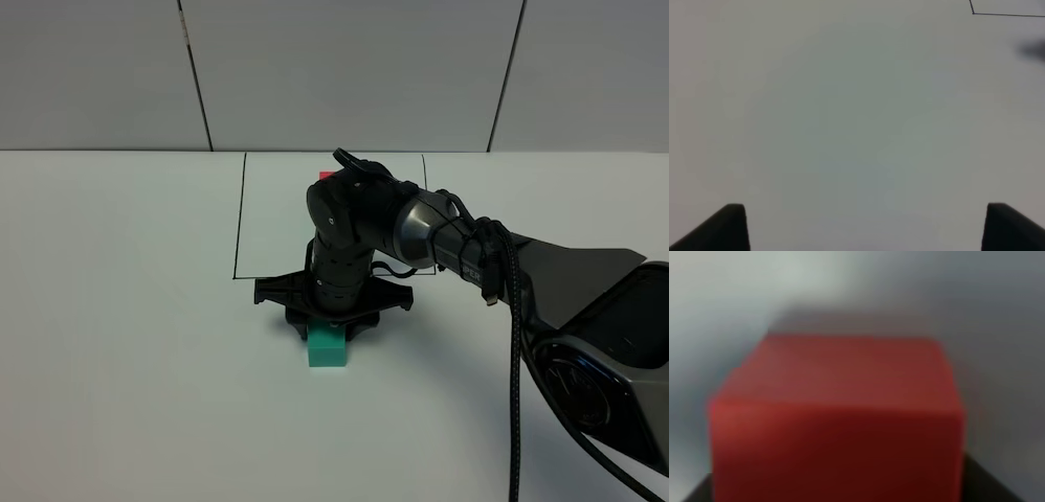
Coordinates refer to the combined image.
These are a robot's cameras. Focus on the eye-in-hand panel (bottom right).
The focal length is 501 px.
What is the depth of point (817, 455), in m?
0.081
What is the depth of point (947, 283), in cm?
11.6
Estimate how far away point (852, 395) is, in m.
0.084
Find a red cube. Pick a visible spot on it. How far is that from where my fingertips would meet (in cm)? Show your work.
Where the fingertips would meet: at (832, 480), depth ≈ 12.0 cm
Red cube: at (837, 437), depth ≈ 8.1 cm
Forward = object depth − fingertip depth = 8.1 − 12.0 = -3.9 cm
Right of the fingertips ≈ 0.0 cm
Down from the fingertips ≈ -1.7 cm
Total distance = √(forward² + right² + down²) = √((-3.9)² + 0.0² + (-1.7)²) = 4.3 cm
